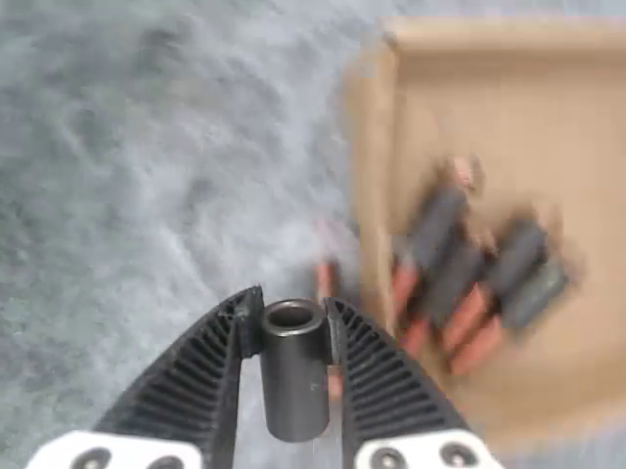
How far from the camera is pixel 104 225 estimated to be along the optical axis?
6.39 inches

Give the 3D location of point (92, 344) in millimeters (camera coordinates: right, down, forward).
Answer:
(-84, 40, 162)

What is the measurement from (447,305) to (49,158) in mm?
161

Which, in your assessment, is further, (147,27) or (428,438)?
(147,27)

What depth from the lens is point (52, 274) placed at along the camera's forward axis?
0.158m

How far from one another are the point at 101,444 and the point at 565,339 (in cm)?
20.8

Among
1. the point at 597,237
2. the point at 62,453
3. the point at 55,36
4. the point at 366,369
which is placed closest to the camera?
the point at 62,453

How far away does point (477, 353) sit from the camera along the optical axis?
0.610 ft

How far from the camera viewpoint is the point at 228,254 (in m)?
0.174

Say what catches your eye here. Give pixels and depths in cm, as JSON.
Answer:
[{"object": "box", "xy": [509, 117], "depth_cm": 20.2}]

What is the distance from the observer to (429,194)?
19.1cm

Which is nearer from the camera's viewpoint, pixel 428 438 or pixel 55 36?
pixel 428 438

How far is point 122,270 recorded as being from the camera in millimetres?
164

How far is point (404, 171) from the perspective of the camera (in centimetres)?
19.0

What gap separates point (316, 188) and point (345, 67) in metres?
0.053

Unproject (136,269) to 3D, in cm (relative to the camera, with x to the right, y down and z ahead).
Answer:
(-6.9, 1.3, 16.5)

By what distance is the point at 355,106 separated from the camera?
181 millimetres
